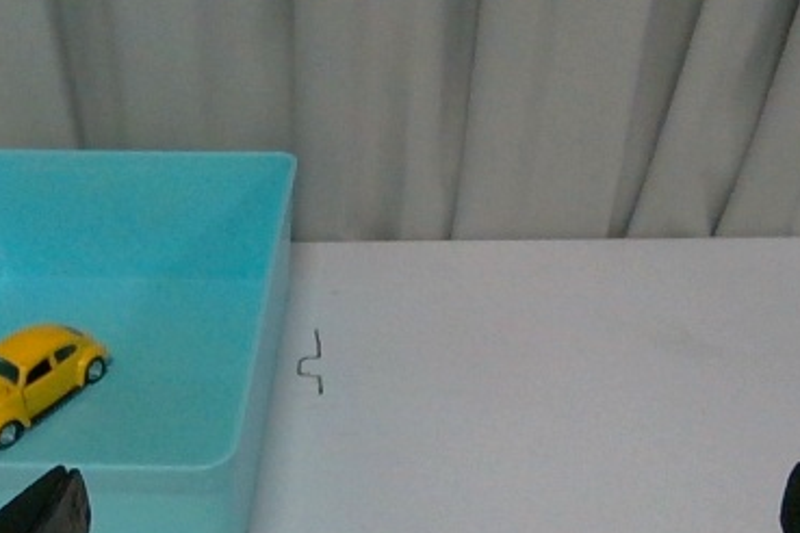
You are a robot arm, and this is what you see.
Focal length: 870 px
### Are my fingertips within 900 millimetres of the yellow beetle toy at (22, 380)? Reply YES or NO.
YES

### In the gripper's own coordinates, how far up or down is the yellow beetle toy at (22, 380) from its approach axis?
down: 208 millimetres

